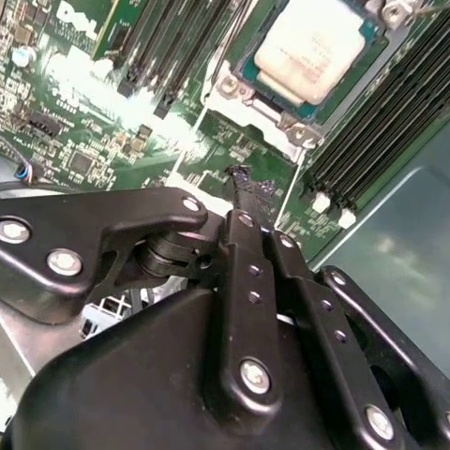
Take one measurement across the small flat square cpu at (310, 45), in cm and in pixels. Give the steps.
Real size ≈ 4.3 cm
Opposite edges: (276, 21), (345, 71)
Size in the image = √((345 - 276)² + (71 - 21)²) = 85 px
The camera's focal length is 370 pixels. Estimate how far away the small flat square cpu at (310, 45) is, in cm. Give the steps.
Distance = focal length × real size / size in the image = 370 × 4.3 / 85 = 18.7 cm
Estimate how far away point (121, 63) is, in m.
0.184
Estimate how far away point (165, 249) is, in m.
0.109
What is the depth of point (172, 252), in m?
0.109
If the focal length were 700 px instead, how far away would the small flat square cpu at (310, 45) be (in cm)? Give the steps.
Distance = focal length × real size / size in the image = 700 × 4.3 / 85 = 35.4 cm
